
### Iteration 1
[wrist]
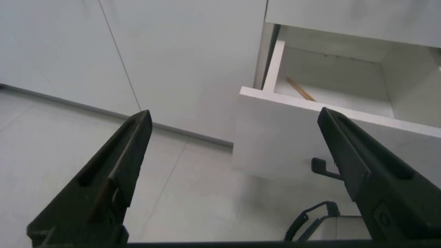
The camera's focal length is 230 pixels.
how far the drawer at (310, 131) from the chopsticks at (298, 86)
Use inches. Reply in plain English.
It's about 11.4 inches.
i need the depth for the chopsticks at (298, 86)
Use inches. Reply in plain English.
It's roughly 23.4 inches from the lens.

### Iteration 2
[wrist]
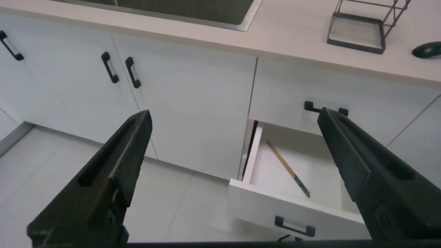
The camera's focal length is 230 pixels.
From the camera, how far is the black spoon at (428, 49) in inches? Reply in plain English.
Maybe 18.4 inches.
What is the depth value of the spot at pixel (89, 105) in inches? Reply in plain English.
Somewhere near 35.5 inches.
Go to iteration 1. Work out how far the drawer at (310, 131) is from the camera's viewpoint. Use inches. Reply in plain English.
I'd estimate 13.3 inches.
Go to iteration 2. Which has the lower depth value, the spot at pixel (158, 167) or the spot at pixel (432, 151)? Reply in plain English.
The spot at pixel (432, 151), it seems.

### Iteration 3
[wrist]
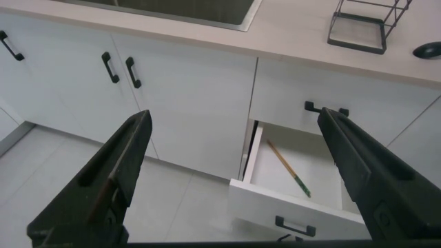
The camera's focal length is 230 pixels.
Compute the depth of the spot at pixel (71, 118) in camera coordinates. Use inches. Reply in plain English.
Maybe 40.7 inches.
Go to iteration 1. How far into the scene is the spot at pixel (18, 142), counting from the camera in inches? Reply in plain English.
It's 36.5 inches away.

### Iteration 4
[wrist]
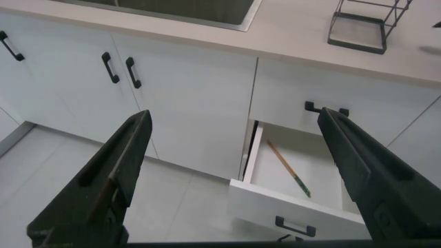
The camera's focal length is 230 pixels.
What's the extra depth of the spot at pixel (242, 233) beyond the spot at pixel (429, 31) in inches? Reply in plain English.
by 17.4 inches
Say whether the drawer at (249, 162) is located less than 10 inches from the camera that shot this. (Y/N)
N.
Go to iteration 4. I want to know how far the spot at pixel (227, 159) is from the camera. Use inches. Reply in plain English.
The depth is 35.7 inches.
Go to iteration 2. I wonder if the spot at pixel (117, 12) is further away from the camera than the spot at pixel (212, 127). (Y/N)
N.
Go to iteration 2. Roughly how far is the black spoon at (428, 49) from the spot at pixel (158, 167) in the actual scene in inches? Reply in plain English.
Estimated: 43.3 inches.
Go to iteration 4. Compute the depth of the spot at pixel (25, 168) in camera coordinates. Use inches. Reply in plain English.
Somewhere near 46.5 inches.
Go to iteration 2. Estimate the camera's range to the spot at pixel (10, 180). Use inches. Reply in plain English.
Roughly 44.9 inches.
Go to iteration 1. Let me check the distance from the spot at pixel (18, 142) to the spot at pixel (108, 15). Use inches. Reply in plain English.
About 29.1 inches apart.
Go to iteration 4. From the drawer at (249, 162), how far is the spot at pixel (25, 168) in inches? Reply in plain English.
About 48.1 inches.
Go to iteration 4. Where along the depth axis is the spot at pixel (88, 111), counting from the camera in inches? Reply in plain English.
Close to 37.2 inches.
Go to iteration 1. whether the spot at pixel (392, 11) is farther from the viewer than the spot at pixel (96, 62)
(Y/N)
N.
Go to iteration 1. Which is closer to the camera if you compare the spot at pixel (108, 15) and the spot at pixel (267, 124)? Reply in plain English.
The spot at pixel (267, 124) is closest.
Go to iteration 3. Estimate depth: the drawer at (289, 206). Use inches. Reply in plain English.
About 21.5 inches from the camera.
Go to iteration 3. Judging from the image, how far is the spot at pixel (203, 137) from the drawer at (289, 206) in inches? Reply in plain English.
Somewhere around 15.7 inches.
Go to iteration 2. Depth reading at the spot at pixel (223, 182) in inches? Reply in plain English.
The depth is 44.7 inches.
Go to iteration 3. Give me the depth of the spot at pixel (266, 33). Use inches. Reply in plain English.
21.4 inches or so.
